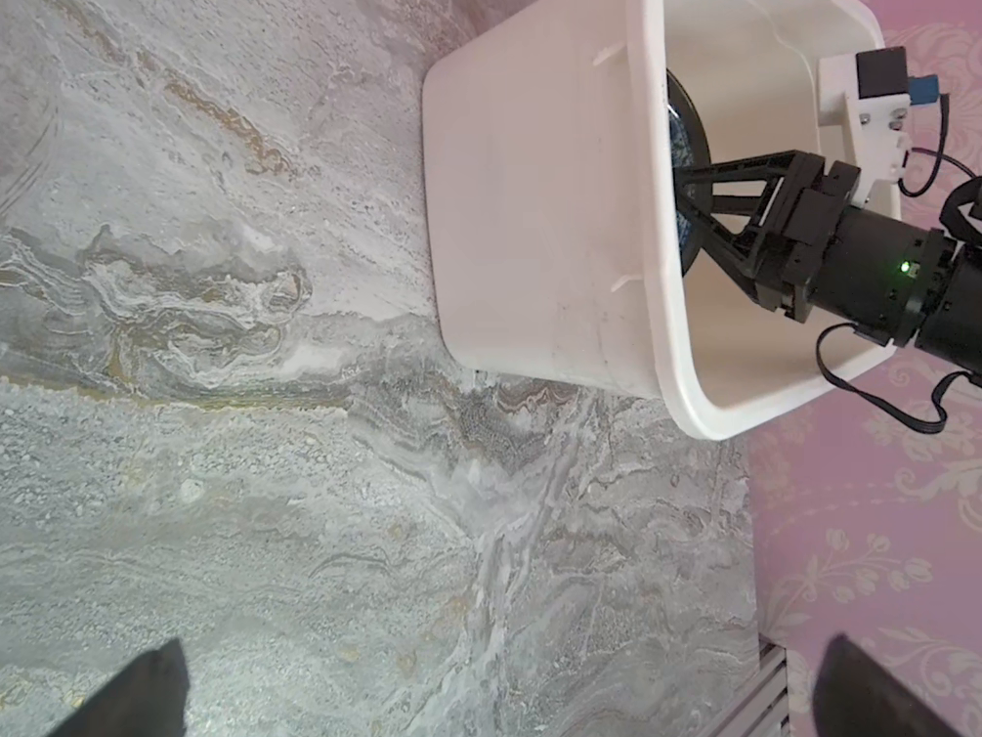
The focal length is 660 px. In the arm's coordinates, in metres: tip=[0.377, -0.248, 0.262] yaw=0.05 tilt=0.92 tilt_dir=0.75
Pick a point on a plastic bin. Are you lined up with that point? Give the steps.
Plastic bin: pixel (569, 299)
Going straight down, the gripper lands at: (60, 469)
Gap right in the image ≈ 0.184 m
Gap up in the image ≈ 0.068 m
Image right, in the arm's axes = (cos(yaw), sin(yaw)) = (cos(0.05), sin(0.05)) = (0.999, 0.050)
Image up, in the arm's axes = (-sin(yaw), cos(yaw)) = (-0.050, 0.999)
Move = gap right * image right + gap up * image up = 0.184 * (0.999, 0.050) + 0.068 * (-0.050, 0.999) = (0.180, 0.077) m
New position = tip + move = (0.377, -0.248) + (0.180, 0.077) = (0.557, -0.171) m
Length of the move = sqrt(0.180^2 + 0.077^2) = 0.196 m
Lined up (within 0.02 m)? 0.196 >= 0.02, so no
